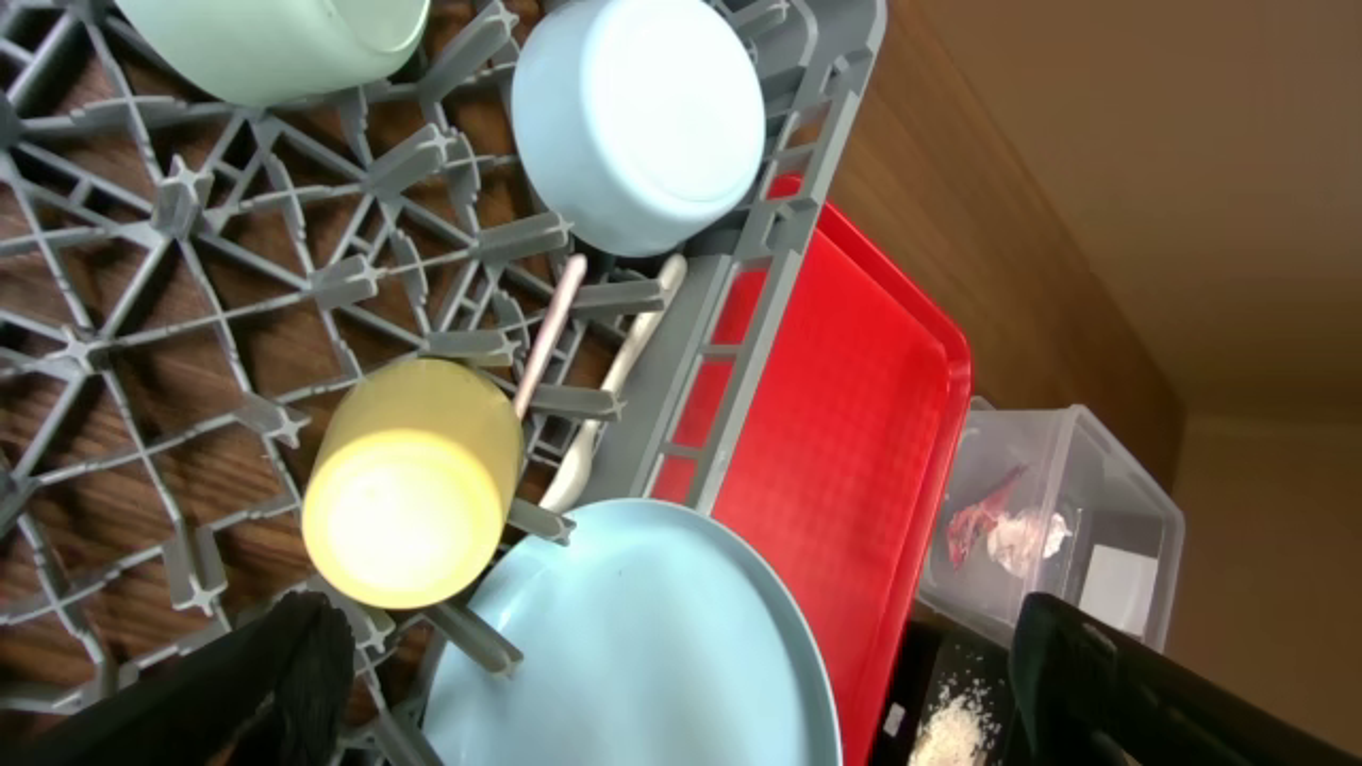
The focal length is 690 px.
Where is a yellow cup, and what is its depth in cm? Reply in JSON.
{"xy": [409, 507], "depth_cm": 20.4}
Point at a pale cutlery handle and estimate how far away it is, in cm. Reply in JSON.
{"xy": [552, 320], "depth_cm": 31.9}
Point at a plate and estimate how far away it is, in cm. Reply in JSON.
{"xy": [637, 637], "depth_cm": 28.5}
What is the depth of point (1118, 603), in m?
0.71
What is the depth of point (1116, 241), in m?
0.71
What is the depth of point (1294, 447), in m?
0.92
